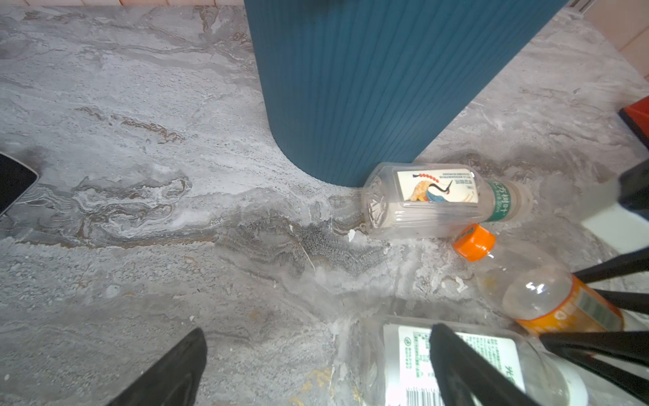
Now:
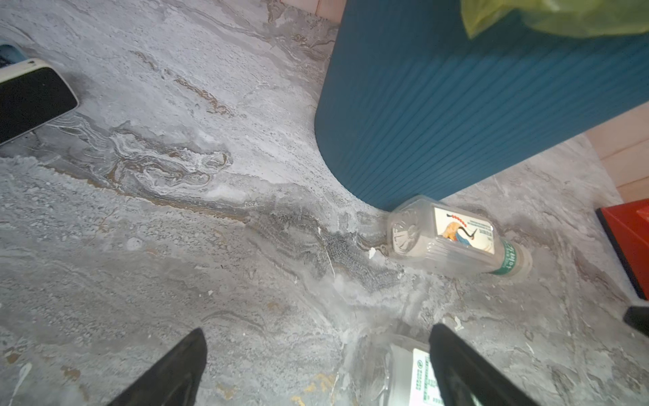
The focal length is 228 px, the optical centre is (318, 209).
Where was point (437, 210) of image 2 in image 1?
[401, 174]
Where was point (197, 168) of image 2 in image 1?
[158, 202]
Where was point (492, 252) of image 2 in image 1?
[475, 200]
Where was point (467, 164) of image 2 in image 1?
[409, 117]
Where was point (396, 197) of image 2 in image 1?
[362, 171]
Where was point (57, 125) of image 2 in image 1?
[24, 201]
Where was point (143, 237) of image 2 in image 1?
[119, 282]
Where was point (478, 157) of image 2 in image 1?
[416, 106]
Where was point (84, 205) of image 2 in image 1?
[61, 267]
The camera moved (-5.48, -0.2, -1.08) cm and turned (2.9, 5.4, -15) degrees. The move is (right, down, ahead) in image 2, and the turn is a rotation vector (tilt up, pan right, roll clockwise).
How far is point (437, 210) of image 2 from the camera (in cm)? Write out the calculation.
Match in image 1: (401, 174)
Lens distortion: small
Without the rotation = (401, 174) rotated by (-2.9, -5.4, 15) degrees = (382, 206)
Parallax in x = 382 − 437 = -55 px
Pixels from centre = 382 − 318 = 64 px
Depth = (focal length × move right − pixels from centre × move ahead) / parallax = (228 × (-5.48) − 64 × (-1.08)) / (-55) = (-1249.44 − (-69.12)) / (-55) = -1180.32 / (-55) = 21.5 cm
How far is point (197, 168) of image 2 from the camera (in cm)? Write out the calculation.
Match in image 1: (158, 202)
Lens distortion: small
Without the rotation = (158, 202) rotated by (-2.9, -5.4, 15) degrees = (131, 166)
Parallax in x = 131 − 197 = -66 px
Pixels from centre = 131 − 318 = -187 px
Depth = (focal length × move right − pixels from centre × move ahead) / parallax = (228 × (-5.48) − (-187) × (-1.08)) / (-66) = (-1249.44 − 201.96) / (-66) = -1451.4 / (-66) = 22.0 cm
